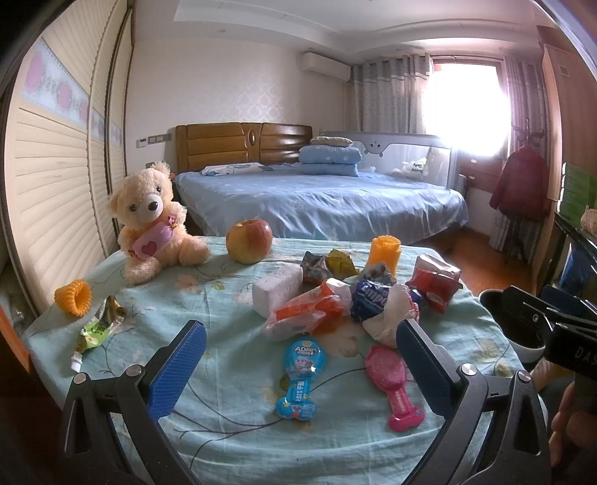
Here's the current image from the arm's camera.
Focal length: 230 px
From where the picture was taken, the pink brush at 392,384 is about 19.1cm away.
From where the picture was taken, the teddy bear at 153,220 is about 34.9cm away.
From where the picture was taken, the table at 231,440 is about 14.6cm away.
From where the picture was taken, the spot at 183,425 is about 14.9cm away.
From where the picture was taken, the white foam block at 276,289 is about 29.8cm away.
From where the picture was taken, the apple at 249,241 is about 41.7cm away.
